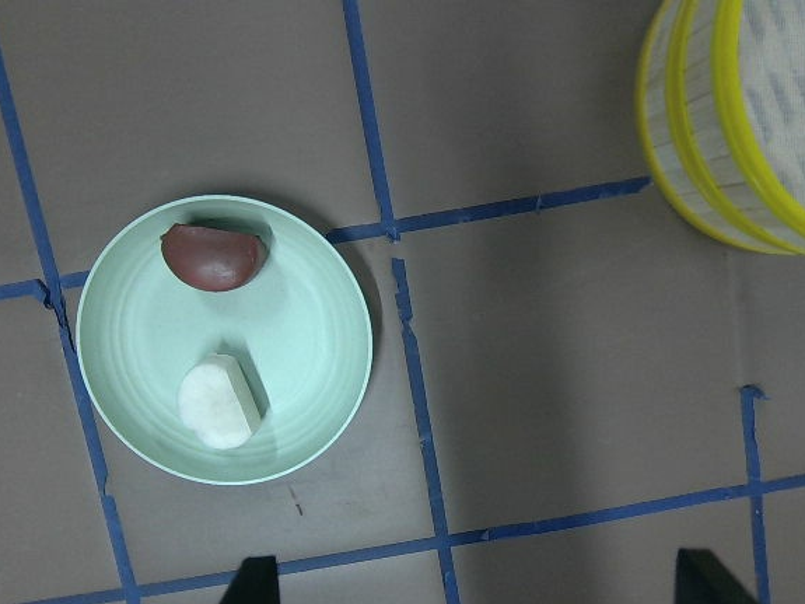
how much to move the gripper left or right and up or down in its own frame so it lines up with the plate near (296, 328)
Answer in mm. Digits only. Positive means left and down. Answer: (104, -30)
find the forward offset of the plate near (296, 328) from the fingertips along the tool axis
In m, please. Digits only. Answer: 0.305
